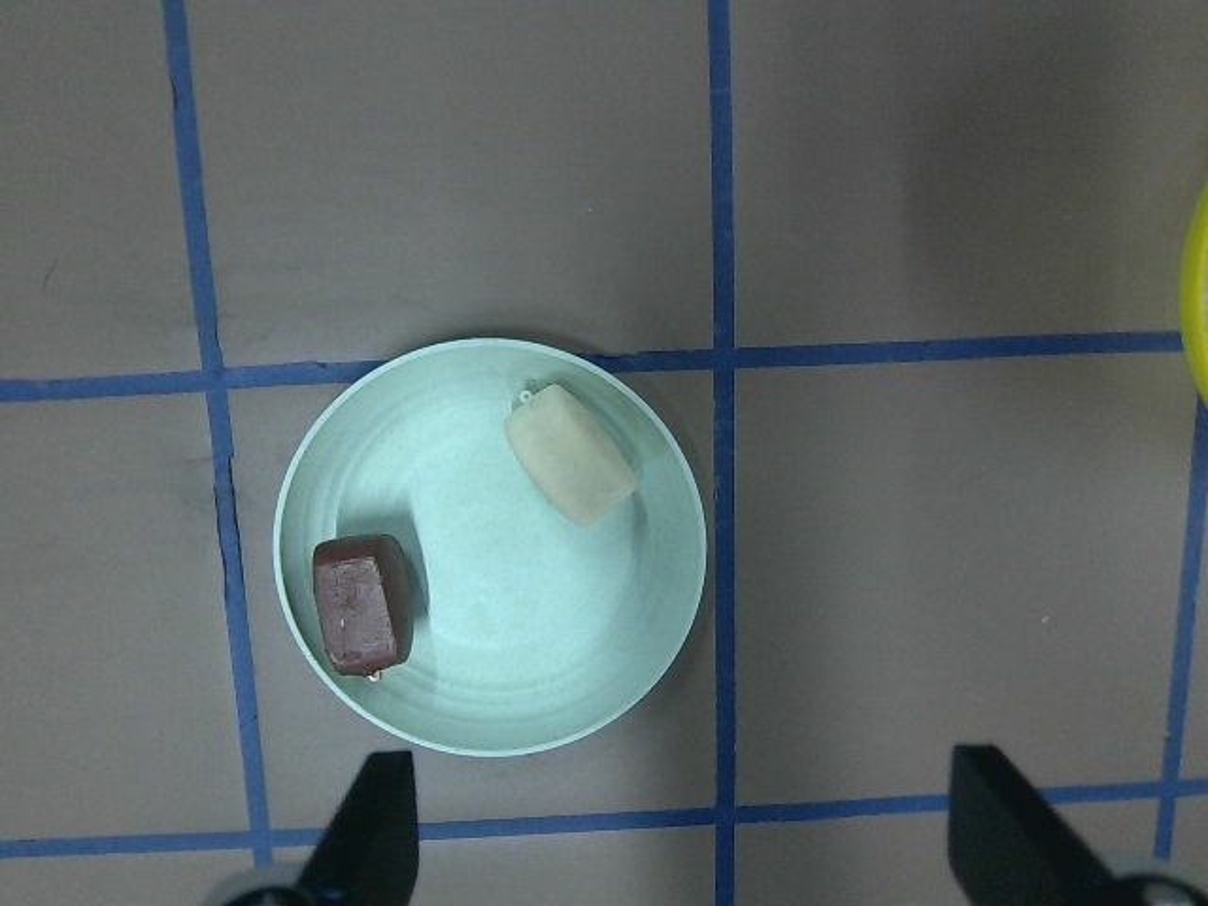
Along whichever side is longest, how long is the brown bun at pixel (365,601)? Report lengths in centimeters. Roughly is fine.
About 6 centimeters
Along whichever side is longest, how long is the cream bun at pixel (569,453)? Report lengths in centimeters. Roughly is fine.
About 7 centimeters
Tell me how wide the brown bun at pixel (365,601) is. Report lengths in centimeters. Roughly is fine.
About 4 centimeters
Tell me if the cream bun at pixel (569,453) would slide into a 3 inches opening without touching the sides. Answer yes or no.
Yes
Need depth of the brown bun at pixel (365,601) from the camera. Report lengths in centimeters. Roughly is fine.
About 39 centimeters
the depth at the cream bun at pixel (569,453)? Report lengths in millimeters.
About 390 millimeters
